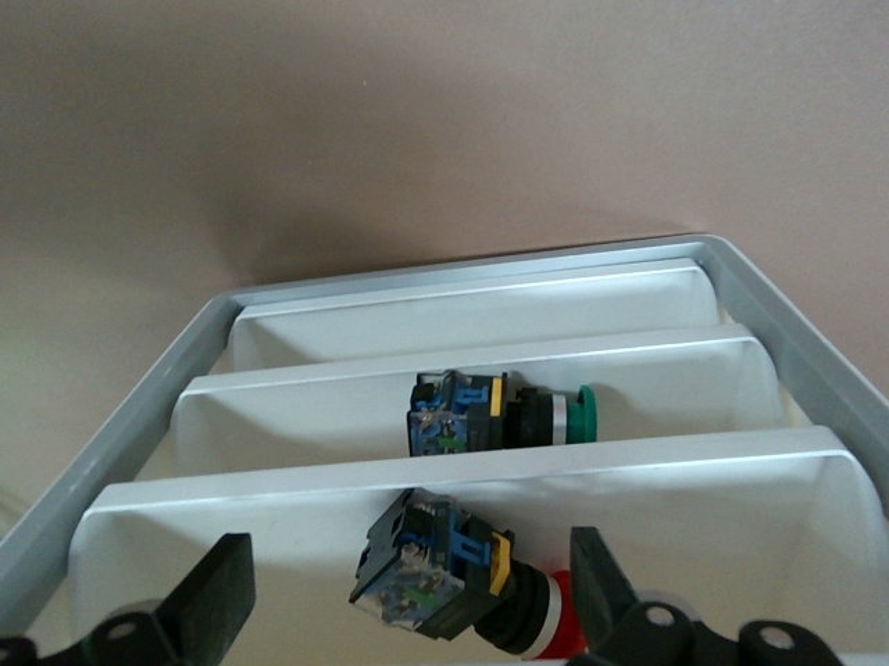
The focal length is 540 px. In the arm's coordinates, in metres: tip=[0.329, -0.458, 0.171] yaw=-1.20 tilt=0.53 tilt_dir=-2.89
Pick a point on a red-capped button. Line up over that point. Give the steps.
Red-capped button: at (460, 577)
Going straight down, the gripper lands at: (415, 541)
Offset right in the image: about 0.015 m
Offset up in the image: about -0.007 m
Image right, in the arm's axes = (cos(yaw), sin(yaw)) = (cos(-1.20), sin(-1.20)) = (0.362, -0.932)
Image up, in the arm's axes = (-sin(yaw), cos(yaw)) = (0.932, 0.362)
Move = offset right * image right + offset up * image up = 0.015 * (0.362, -0.932) + (-0.007) * (0.932, 0.362) = (-0.001, -0.017) m
New position = tip + move = (0.329, -0.458) + (-0.001, -0.017) = (0.328, -0.475) m
Distance to move = sqrt((-0.001)^2 + (-0.017)^2) = 0.017 m
Lined up before moving (within 0.02 m)? 0.017 < 0.02, so yes
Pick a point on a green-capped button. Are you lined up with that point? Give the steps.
Green-capped button: at (507, 414)
Going straight down, the gripper lands at: (415, 541)
Offset right in the image: about 0.030 m
Offset up in the image: about -0.004 m
Image right, in the arm's axes = (cos(yaw), sin(yaw)) = (cos(-1.20), sin(-1.20)) = (0.362, -0.932)
Image up, in the arm's axes = (-sin(yaw), cos(yaw)) = (0.932, 0.362)
Move = offset right * image right + offset up * image up = 0.030 * (0.362, -0.932) + (-0.004) * (0.932, 0.362) = (0.007, -0.029) m
New position = tip + move = (0.329, -0.458) + (0.007, -0.029) = (0.336, -0.487) m
Distance to move = sqrt(0.007^2 + (-0.029)^2) = 0.030 m
Lined up (within 0.02 m)? 0.030 >= 0.02, so no
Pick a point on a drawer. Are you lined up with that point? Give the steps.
Drawer: at (153, 548)
Going straight down, the gripper lands at: (415, 541)
Offset right in the image: about -0.098 m
Offset up in the image: about -0.026 m
Image right, in the arm's axes = (cos(yaw), sin(yaw)) = (cos(-1.20), sin(-1.20)) = (0.362, -0.932)
Image up, in the arm's axes = (-sin(yaw), cos(yaw)) = (0.932, 0.362)
Move = offset right * image right + offset up * image up = -0.098 * (0.362, -0.932) + (-0.026) * (0.932, 0.362) = (-0.060, 0.082) m
New position = tip + move = (0.329, -0.458) + (-0.060, 0.082) = (0.269, -0.376) m
Distance to move = sqrt((-0.060)^2 + 0.082^2) = 0.102 m
Lined up (within 0.02 m)? 0.102 >= 0.02, so no
